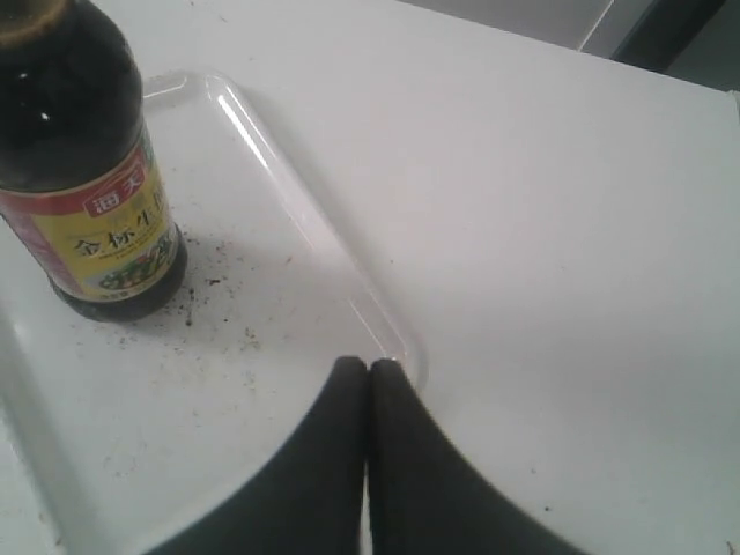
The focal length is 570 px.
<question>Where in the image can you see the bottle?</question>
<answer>x=81, y=174</answer>
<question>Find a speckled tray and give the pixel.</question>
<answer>x=232, y=383</answer>
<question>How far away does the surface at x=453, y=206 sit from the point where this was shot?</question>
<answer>37.8 centimeters.</answer>
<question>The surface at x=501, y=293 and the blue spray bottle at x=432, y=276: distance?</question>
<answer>No blue spray bottle in view, so I can't say.</answer>
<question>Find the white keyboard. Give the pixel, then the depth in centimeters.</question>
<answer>I can't tell, because I don't see any white keyboard.</answer>
